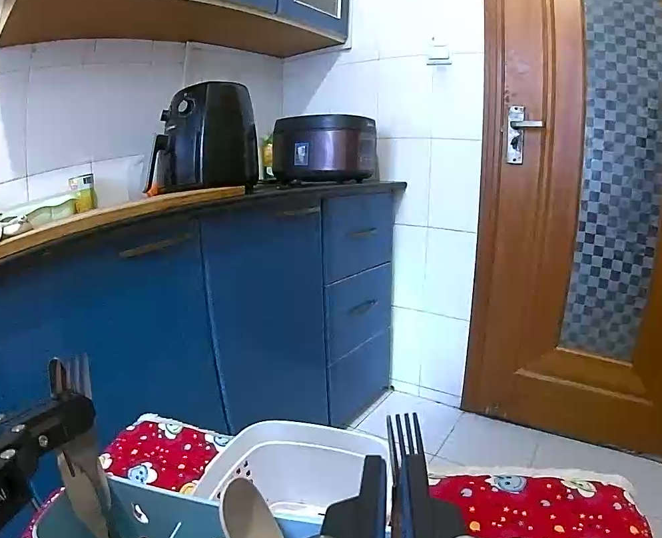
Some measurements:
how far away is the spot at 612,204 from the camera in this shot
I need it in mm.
About 959 mm.
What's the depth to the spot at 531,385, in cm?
Approximately 118 cm.
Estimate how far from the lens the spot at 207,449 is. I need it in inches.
15 in or so.
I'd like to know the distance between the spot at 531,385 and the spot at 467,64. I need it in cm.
I'd say 107 cm.
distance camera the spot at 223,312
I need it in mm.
823 mm.
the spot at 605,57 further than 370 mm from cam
Yes
